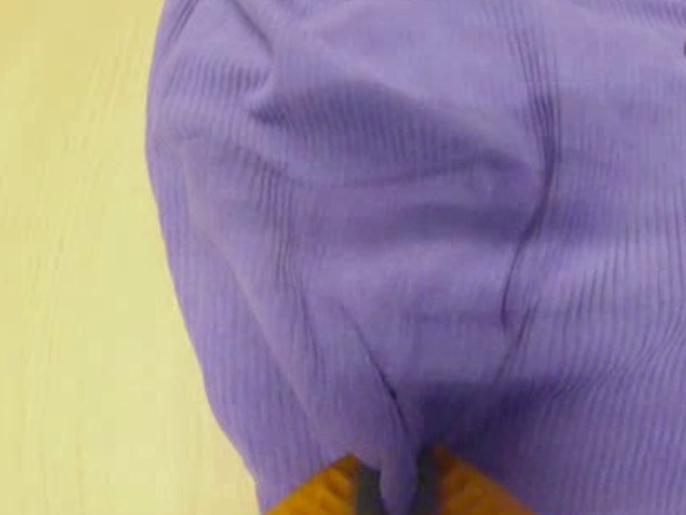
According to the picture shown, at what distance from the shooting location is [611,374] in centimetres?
13.9

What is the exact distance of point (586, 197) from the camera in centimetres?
15.7

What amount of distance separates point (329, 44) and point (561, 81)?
86 millimetres

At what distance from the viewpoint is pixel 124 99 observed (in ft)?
0.73

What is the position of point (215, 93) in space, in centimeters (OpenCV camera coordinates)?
(-4.9, -6.9, 18.8)

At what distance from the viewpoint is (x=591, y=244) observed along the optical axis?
153 mm

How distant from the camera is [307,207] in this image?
0.17m

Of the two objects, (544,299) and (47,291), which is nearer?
(544,299)

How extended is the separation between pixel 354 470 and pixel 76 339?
0.12 m

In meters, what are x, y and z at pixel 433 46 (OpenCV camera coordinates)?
(0.033, -0.090, 0.185)

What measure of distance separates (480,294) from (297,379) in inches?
2.40

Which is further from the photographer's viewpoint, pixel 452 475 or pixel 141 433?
pixel 141 433

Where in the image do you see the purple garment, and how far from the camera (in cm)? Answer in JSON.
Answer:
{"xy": [532, 180], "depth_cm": 16.0}

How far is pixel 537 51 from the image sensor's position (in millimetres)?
177

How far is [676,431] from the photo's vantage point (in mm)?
128

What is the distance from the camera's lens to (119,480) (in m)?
0.17

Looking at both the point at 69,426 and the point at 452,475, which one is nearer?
the point at 452,475

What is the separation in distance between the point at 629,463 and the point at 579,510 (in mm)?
21
